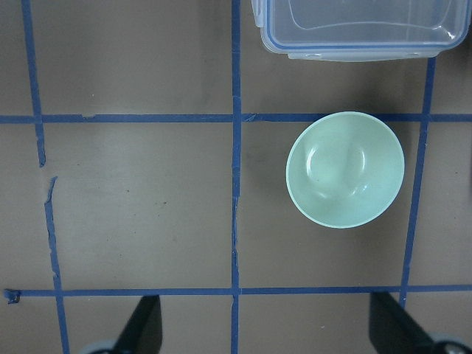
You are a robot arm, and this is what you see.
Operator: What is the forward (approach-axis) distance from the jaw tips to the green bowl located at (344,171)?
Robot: Still 11.4 inches.
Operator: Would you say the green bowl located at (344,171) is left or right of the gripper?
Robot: Right for the green bowl located at (344,171).
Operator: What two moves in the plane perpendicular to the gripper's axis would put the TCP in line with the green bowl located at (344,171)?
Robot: You'd move 4.9 inches right and 1.3 inches up.
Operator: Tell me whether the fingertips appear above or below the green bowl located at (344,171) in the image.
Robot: In the image, the fingertips are below the green bowl located at (344,171).
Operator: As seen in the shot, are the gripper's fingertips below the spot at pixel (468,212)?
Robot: Yes.
